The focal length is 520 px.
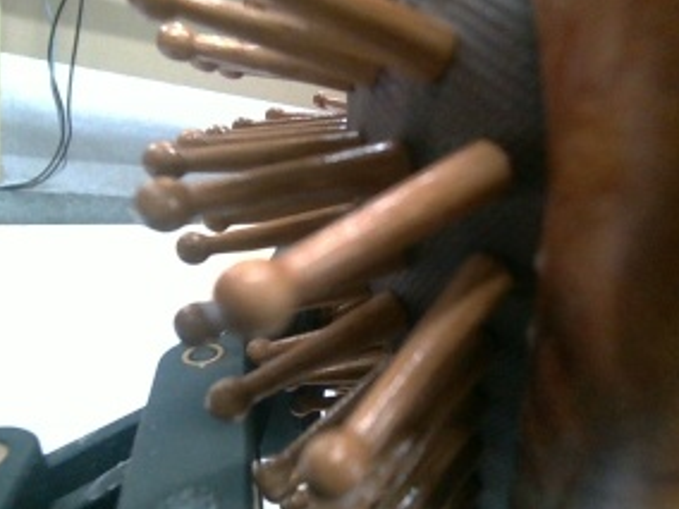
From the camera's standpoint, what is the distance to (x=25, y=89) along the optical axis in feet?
4.218

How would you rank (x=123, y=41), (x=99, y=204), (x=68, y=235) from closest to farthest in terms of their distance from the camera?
(x=68, y=235)
(x=123, y=41)
(x=99, y=204)

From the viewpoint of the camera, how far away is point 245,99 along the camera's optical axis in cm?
149.3

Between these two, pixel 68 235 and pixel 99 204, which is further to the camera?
pixel 99 204

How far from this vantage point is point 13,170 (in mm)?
1394

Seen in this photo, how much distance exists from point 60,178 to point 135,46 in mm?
416

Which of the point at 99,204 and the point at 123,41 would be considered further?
the point at 99,204

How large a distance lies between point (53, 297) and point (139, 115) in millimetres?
1291

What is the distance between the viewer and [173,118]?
4.857ft

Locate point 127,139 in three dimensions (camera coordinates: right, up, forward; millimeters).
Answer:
(-572, 312, 1471)

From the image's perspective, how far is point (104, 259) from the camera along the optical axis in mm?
307

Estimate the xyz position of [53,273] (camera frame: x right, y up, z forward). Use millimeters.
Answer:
(-148, -10, 284)

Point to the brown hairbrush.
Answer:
(644,252)

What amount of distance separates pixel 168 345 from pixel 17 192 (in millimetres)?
1331

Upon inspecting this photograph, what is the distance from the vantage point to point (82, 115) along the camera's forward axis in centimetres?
137.7

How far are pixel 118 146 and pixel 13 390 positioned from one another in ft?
4.558

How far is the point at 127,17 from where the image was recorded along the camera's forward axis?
1234 millimetres

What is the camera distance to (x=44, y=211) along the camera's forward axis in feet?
4.394
